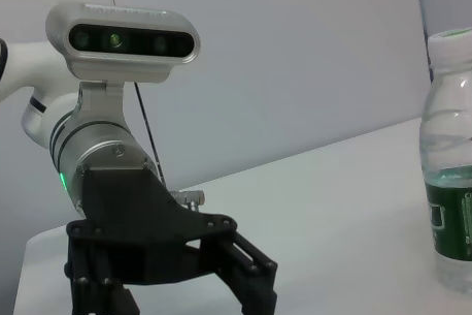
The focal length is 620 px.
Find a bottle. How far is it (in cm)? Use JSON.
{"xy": [461, 130], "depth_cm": 39.4}
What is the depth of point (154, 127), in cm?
82.0
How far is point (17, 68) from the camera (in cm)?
48.1
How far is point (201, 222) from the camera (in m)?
0.350
